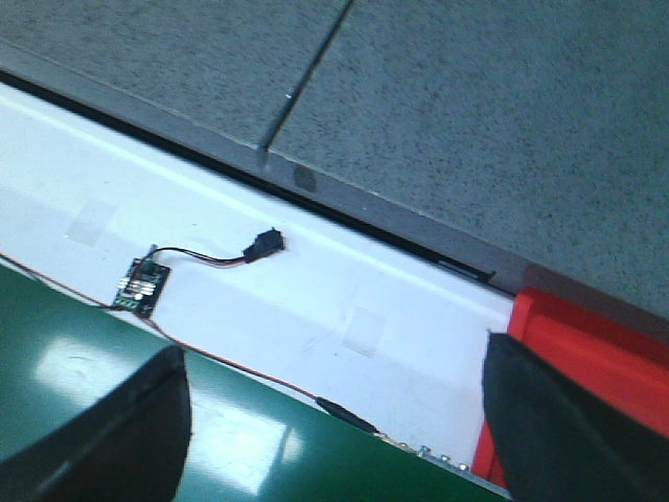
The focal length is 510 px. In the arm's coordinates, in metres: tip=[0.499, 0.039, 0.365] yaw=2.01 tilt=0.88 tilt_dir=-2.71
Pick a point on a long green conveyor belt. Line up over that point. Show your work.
Long green conveyor belt: at (261, 445)
Spot straight below the gripper: (336, 483)
Gap right in the picture: about -0.052 m
Gap up in the picture: about 0.024 m
Picture right, in the arm's axes = (cos(yaw), sin(yaw)) = (cos(2.01), sin(2.01)) = (-0.425, 0.905)
Picture up, in the arm's axes = (-sin(yaw), cos(yaw)) = (-0.905, -0.425)
Move = gap right * picture right + gap up * picture up = -0.052 * (-0.425, 0.905) + 0.024 * (-0.905, -0.425) = (0.000, -0.057) m
Target = tip + move = (0.499, 0.039) + (0.000, -0.057) = (0.499, -0.018) m
Distance to move = sqrt(0.000^2 + (-0.057)^2) = 0.057 m
Already lined up (within 0.02 m)? 0.057 >= 0.02, so no
